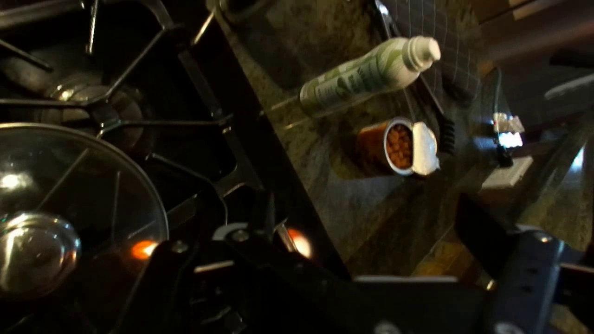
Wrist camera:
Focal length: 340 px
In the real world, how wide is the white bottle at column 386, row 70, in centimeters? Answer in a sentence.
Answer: The physical width of the white bottle at column 386, row 70 comes out to 4.6 centimeters.
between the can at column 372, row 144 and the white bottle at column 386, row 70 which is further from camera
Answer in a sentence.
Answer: Between the white bottle at column 386, row 70 and the can at column 372, row 144, the one that lies farther from the camera is the can.
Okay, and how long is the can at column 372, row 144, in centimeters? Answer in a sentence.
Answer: The estimated length of the can at column 372, row 144 is 13.5 centimeters.
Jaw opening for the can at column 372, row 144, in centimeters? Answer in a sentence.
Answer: The real width of the can at column 372, row 144 is roughly 8.6 centimeters.
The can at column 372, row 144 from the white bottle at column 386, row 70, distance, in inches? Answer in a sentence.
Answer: The vector from the can at column 372, row 144 to the white bottle at column 386, row 70 has a length of 6.9 inches.
